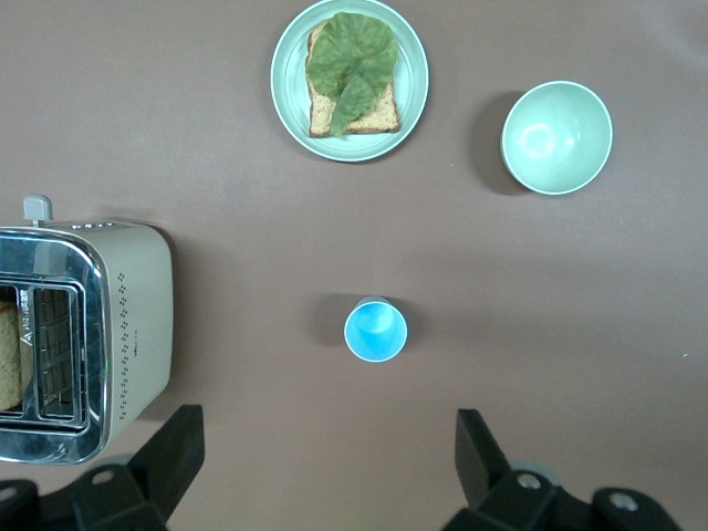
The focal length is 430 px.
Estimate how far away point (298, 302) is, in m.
0.608
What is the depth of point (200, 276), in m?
0.601
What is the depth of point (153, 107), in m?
0.566
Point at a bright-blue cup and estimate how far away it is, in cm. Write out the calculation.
Position in the image: (374, 326)
Edge pixels: (353, 352), (396, 309)
Apparent size = √((396 - 353)² + (352 - 309)²) = 61 px
Real size ≈ 8.3 cm
Depth = focal length · real size / apparent size = 430 · 8.3 / 61 = 58.5 cm
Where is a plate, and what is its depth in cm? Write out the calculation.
Position in the image: (412, 77)
Edge pixels: (271, 81), (428, 81)
Apparent size = 428 - 271 = 157 px
Real size ≈ 20.1 cm
Depth = focal length · real size / apparent size = 430 · 20.1 / 157 = 55.1 cm
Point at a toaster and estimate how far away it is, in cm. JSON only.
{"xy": [86, 304], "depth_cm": 42.4}
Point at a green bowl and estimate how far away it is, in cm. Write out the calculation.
Position in the image: (556, 135)
Edge pixels: (556, 81), (556, 194)
Apparent size = 194 - 81 = 113 px
Real size ≈ 13.7 cm
Depth = focal length · real size / apparent size = 430 · 13.7 / 113 = 52.1 cm
